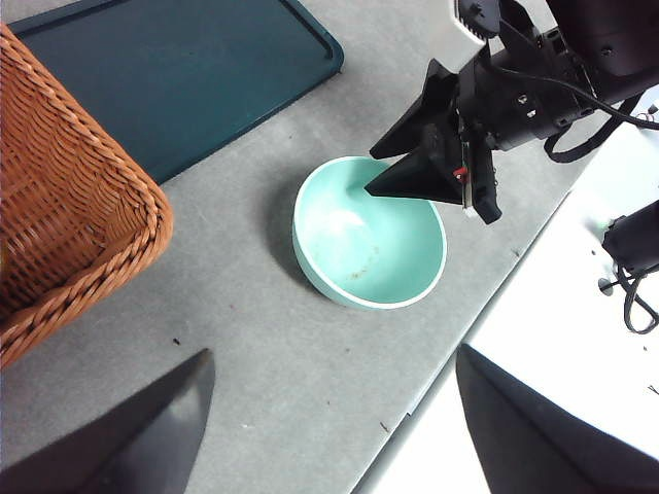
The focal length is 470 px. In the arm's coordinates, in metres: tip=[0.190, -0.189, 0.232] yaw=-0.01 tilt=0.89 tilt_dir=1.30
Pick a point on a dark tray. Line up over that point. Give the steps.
Dark tray: at (176, 72)
Going straight down, the gripper lands at: (238, 444)
Gap right in the picture: about -0.082 m
Gap up in the picture: about 0.281 m
Picture right, in the arm's axes = (cos(yaw), sin(yaw)) = (cos(-0.01), sin(-0.01)) = (1.000, -0.010)
Picture up, in the arm's axes = (-sin(yaw), cos(yaw)) = (0.010, 1.000)
Move = gap right * picture right + gap up * picture up = -0.082 * (1.000, -0.010) + 0.281 * (0.010, 1.000) = (-0.079, 0.282) m
New position = tip + move = (0.190, -0.189) + (-0.079, 0.282) = (0.111, 0.093) m
Length of the move = sqrt((-0.079)^2 + 0.282^2) = 0.293 m
Lined up before the move (within 0.02 m)? 0.293 >= 0.02, so no
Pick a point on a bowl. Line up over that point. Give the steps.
Bowl: at (371, 242)
Going straight down, the gripper lands at: (238, 444)
Gap right in the picture: about 0.095 m
Gap up in the picture: about 0.161 m
Picture right, in the arm's axes = (cos(yaw), sin(yaw)) = (cos(-0.01), sin(-0.01)) = (1.000, -0.010)
Picture up, in the arm's axes = (-sin(yaw), cos(yaw)) = (0.010, 1.000)
Move = gap right * picture right + gap up * picture up = 0.095 * (1.000, -0.010) + 0.161 * (0.010, 1.000) = (0.097, 0.160) m
New position = tip + move = (0.190, -0.189) + (0.097, 0.160) = (0.287, -0.029) m
Length of the move = sqrt(0.097^2 + 0.160^2) = 0.187 m
Lined up before the move (within 0.02 m)? 0.187 >= 0.02, so no
